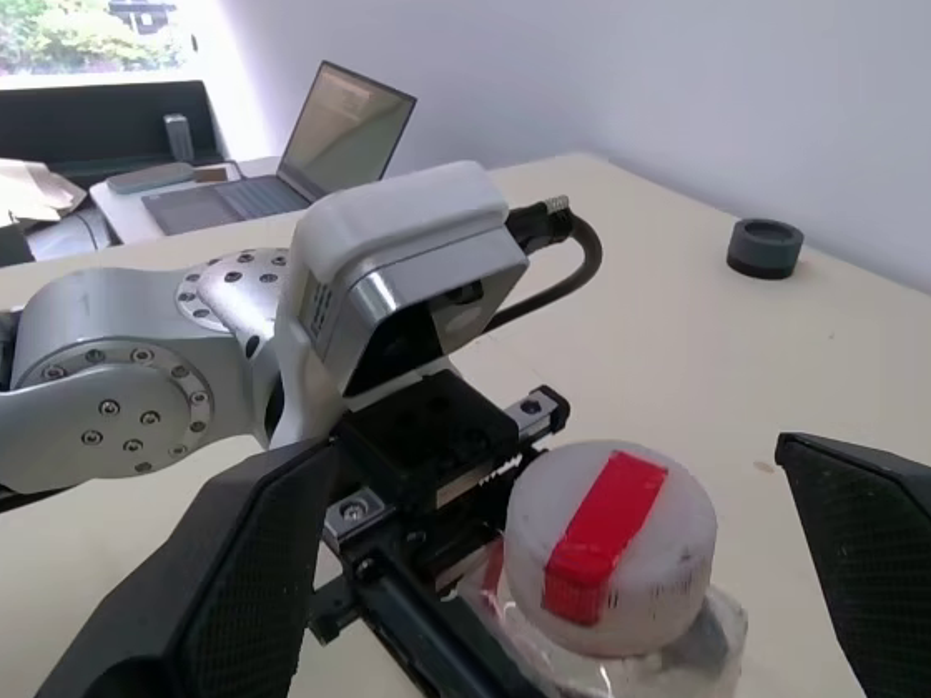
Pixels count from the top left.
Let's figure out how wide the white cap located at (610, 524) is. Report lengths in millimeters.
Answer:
36
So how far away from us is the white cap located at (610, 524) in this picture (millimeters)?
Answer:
112
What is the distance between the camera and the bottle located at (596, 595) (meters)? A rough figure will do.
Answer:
0.11
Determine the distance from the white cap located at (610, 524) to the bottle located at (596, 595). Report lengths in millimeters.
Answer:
12
